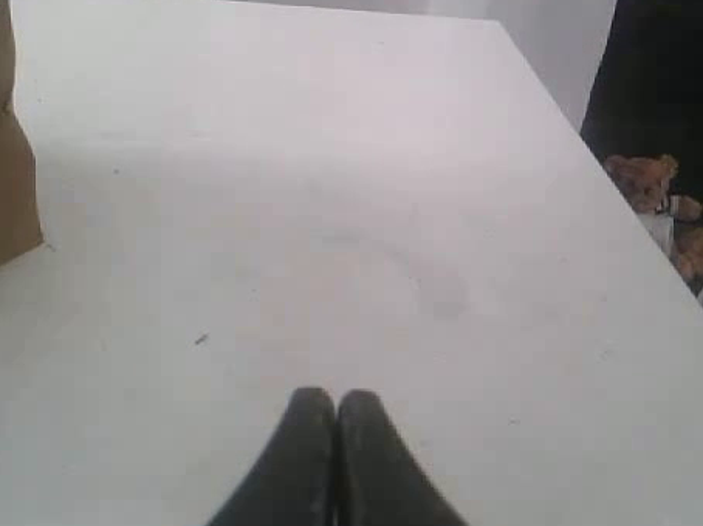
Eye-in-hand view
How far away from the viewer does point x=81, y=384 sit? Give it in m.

0.319 metres.

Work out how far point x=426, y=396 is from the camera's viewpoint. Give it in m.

0.336 metres.

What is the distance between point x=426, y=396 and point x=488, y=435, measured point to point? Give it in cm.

3.1 centimetres.

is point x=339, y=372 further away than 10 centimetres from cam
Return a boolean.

True

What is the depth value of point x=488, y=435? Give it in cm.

32.3 centimetres.

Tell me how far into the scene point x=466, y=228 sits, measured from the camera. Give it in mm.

443 millimetres.

